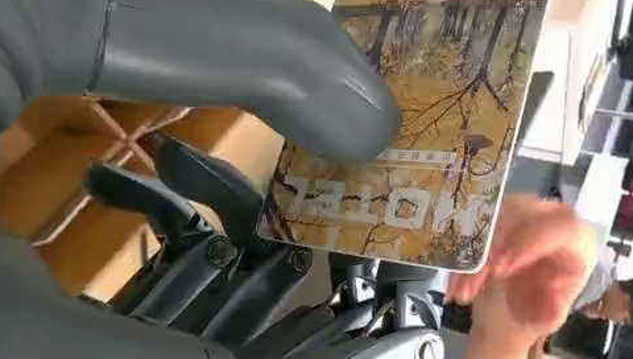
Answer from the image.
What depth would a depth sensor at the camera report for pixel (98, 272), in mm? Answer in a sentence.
The image puts pixel (98, 272) at a depth of 286 millimetres.
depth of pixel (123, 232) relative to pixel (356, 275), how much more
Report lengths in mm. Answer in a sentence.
The depth gap between pixel (356, 275) and the farther pixel (123, 232) is 166 millimetres.
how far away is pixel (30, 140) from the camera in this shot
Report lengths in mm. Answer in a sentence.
Pixel (30, 140) sits 333 millimetres from the camera.
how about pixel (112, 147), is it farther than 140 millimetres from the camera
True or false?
true
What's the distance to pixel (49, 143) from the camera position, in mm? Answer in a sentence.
The camera sees pixel (49, 143) at a depth of 331 millimetres.
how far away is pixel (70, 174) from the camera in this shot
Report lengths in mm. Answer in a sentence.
Looking through the camera, pixel (70, 174) is about 304 millimetres away.
